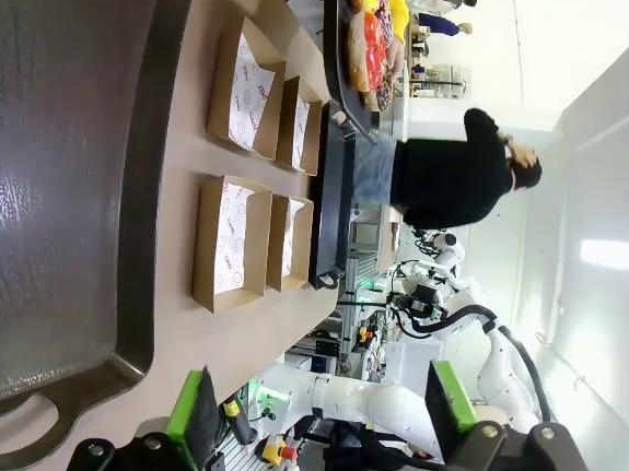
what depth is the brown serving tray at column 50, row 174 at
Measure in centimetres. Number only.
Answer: 21.7
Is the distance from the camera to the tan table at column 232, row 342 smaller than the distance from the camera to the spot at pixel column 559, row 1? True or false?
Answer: True.
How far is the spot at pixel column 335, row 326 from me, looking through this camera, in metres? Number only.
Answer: 2.766
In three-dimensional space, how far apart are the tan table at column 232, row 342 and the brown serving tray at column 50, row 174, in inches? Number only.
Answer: 13.3
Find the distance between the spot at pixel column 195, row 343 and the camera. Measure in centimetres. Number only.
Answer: 40.8
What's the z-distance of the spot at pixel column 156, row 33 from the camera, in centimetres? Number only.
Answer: 28.4
